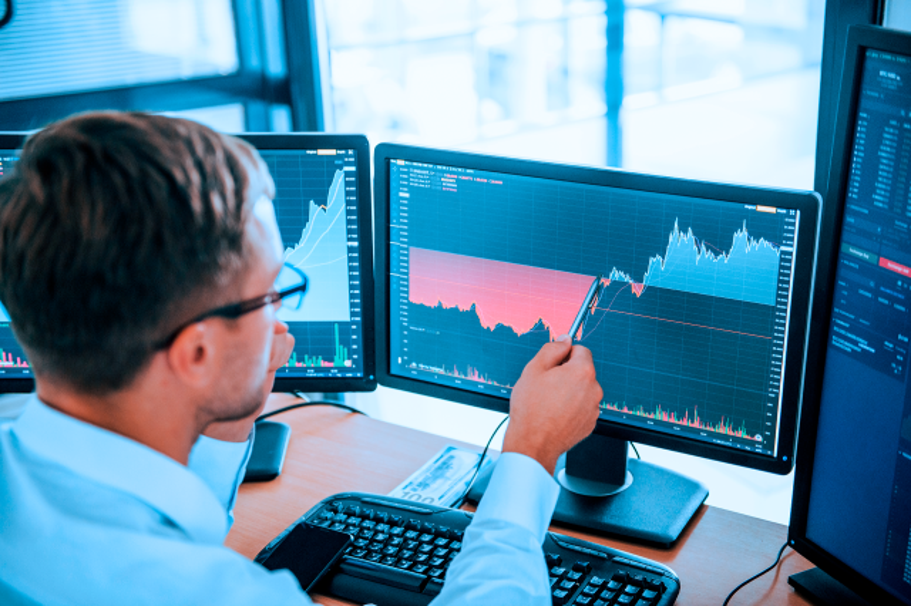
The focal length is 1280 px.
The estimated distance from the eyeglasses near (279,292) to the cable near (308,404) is 0.5 m.
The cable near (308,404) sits 1.6 m from the camera.
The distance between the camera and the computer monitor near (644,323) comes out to 1.3 m.
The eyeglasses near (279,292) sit 1.1 m from the camera.
